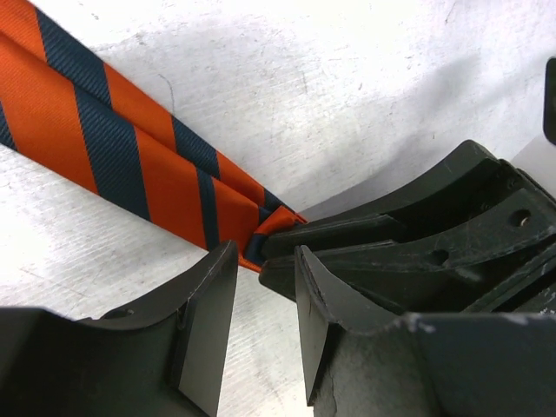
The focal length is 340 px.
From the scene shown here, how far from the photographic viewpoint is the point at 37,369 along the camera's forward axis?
3.3cm

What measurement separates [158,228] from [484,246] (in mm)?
143

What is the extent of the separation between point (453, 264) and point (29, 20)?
18.1cm

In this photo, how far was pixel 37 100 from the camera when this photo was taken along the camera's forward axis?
12.5 centimetres

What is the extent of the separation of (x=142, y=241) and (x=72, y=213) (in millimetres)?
33

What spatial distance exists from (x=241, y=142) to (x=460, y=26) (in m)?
0.157

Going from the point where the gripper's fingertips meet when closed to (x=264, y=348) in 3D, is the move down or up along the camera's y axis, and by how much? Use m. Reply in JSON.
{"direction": "down", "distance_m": 0.073}

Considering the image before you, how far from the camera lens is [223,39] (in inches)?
6.00

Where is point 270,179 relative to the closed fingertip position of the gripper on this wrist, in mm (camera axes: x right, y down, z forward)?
(2, -35, 37)

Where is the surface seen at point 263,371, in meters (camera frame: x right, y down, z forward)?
(-0.009, 0.109, 0.233)

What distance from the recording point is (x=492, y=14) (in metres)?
0.216

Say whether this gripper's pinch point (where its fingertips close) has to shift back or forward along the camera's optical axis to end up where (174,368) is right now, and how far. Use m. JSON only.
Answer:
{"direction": "back", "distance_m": 0.084}

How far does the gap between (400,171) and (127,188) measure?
0.168 m

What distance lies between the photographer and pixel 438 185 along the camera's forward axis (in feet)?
0.553

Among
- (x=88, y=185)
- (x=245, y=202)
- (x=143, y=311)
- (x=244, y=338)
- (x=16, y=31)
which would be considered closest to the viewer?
(x=143, y=311)

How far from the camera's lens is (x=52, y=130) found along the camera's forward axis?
0.130 metres

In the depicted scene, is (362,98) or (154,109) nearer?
(154,109)

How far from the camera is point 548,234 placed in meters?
0.118

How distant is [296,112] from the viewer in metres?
0.180

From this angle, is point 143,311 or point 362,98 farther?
point 362,98

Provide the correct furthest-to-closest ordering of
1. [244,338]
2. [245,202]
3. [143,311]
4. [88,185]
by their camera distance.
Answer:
1. [244,338]
2. [245,202]
3. [88,185]
4. [143,311]

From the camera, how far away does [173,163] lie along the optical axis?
0.499ft

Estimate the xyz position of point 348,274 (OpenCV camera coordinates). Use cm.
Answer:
(3.2, 2.8, 15.3)

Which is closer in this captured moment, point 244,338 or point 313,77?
point 313,77

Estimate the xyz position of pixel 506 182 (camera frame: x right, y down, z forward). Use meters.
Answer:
(0.106, -0.014, 0.157)

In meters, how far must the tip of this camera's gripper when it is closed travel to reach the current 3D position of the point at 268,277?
0.019

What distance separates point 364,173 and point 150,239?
13.1cm
